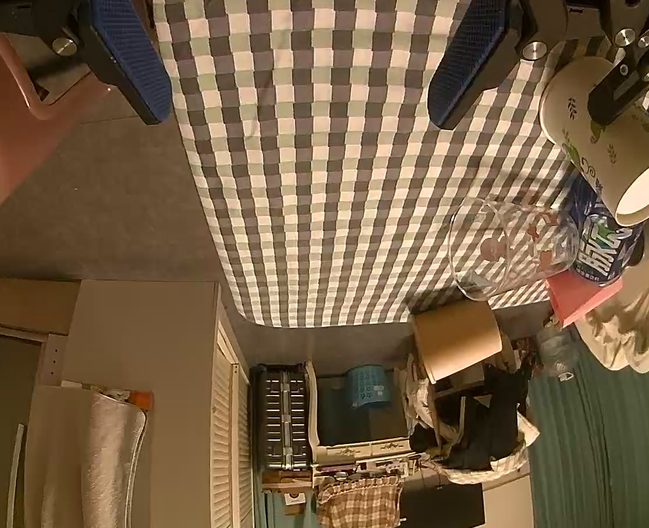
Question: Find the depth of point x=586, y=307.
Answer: Roughly 346 mm.

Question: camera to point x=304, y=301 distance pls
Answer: Roughly 363 mm.

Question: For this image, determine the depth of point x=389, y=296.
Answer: Roughly 372 mm.

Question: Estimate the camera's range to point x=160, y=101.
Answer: Roughly 95 mm.

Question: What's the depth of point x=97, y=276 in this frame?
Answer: Roughly 1250 mm.

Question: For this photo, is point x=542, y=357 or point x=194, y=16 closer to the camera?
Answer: Point x=194, y=16.

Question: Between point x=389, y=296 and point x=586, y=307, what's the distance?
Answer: Roughly 249 mm.

